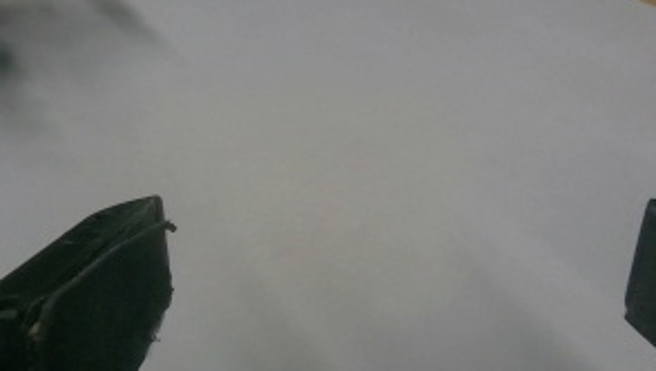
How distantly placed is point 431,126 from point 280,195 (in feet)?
0.320

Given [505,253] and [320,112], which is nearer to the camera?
[505,253]

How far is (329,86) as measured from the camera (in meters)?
0.300

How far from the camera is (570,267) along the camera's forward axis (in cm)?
20.6

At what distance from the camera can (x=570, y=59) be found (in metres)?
0.320

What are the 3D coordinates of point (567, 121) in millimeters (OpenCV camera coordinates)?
(139, -37, 275)

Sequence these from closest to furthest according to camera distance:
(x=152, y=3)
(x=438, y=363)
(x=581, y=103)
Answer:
(x=438, y=363) < (x=581, y=103) < (x=152, y=3)

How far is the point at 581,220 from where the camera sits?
0.735 feet

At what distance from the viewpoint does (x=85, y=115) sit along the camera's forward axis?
0.281 m

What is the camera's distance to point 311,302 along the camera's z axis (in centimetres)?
19.6

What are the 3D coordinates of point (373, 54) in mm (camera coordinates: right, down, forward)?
(31, -88, 325)

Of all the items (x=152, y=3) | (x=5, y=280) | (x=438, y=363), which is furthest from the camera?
(x=152, y=3)

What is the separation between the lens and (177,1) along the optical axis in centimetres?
37.8

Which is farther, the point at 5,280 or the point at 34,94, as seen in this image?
the point at 34,94

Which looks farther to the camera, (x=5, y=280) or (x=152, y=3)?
(x=152, y=3)

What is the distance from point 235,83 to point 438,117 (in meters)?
0.126

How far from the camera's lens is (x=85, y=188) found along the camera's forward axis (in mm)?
241

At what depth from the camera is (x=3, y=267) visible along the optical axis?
0.690 ft

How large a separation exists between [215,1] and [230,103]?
0.432ft

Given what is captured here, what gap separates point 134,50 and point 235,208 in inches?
6.50

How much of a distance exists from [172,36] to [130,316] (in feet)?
0.992

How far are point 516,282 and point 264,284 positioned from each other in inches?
4.18

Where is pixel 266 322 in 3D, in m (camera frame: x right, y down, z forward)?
(-0.024, 0.054, 0.190)
